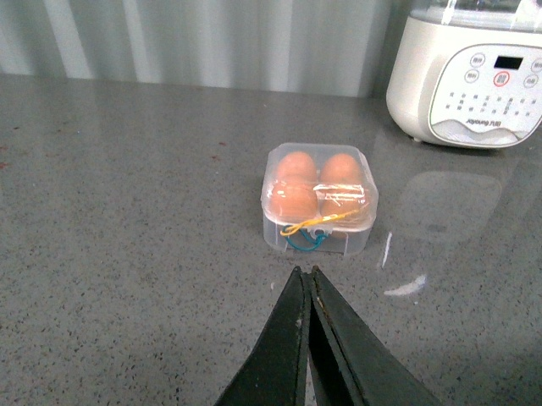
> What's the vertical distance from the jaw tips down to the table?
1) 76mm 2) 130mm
2
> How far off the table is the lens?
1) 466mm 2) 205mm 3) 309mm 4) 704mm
2
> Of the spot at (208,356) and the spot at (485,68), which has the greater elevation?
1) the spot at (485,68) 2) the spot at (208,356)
1
